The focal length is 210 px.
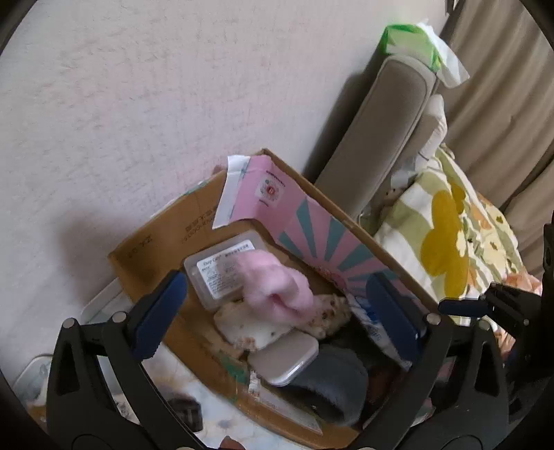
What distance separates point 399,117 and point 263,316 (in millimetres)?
281

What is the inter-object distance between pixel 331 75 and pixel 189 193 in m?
0.21

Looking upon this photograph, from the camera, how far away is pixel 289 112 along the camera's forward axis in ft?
0.71

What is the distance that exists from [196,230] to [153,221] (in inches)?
2.00

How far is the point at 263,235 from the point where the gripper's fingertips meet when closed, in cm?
11.6

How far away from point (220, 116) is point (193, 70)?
5.0 cm

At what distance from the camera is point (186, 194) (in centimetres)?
15.7

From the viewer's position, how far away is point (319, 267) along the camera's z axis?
0.23 m

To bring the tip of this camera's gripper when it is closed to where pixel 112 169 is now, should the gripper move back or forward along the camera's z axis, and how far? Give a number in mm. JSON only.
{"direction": "back", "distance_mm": 45}

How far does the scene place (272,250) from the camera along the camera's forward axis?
0.784 feet

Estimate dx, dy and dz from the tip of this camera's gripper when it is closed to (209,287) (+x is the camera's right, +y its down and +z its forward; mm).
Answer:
(-64, 31, 50)

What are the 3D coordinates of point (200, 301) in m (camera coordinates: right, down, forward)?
(-0.074, 0.080, 0.180)

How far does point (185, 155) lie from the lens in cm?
13.6

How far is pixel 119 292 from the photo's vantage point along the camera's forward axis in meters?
0.16

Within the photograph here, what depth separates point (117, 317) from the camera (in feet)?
0.21

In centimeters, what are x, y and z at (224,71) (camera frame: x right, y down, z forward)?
(-3.5, -9.3, 11.1)

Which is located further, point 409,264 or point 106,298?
point 409,264

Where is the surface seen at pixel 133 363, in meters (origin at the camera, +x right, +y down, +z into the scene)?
(-0.046, 0.046, 0.043)

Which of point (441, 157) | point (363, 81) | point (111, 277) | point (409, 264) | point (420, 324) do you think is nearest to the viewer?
point (420, 324)

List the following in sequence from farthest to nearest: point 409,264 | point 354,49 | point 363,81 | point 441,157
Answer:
1. point 441,157
2. point 409,264
3. point 363,81
4. point 354,49

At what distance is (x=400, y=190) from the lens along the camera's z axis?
497 mm

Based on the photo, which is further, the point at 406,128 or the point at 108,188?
the point at 406,128

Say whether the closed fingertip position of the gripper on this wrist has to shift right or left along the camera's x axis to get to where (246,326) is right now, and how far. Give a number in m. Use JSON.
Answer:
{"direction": "left", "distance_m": 0.027}

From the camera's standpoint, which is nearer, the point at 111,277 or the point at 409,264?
the point at 111,277

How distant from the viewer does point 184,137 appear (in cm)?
12.3

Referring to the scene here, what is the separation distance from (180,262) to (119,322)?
137mm

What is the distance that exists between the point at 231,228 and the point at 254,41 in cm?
18.1
